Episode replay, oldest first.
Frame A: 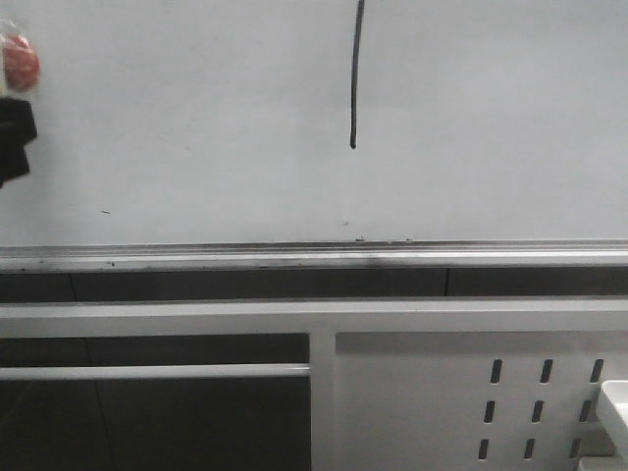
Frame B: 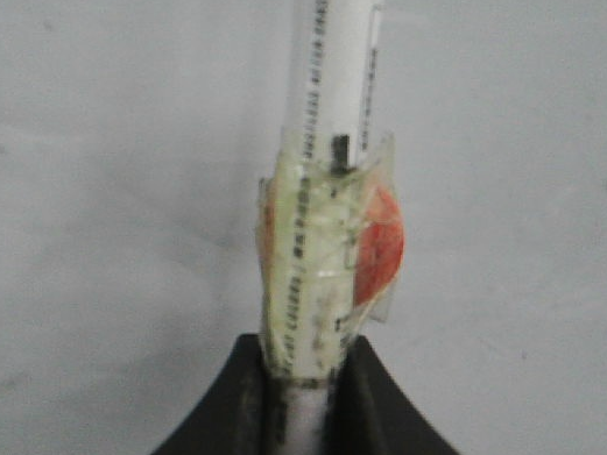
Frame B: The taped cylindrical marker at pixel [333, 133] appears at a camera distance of 82 millimetres.
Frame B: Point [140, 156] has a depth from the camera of 125 millimetres.
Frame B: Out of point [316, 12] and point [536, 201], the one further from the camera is point [536, 201].
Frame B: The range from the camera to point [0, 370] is 135 millimetres.
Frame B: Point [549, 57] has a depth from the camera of 138 millimetres.
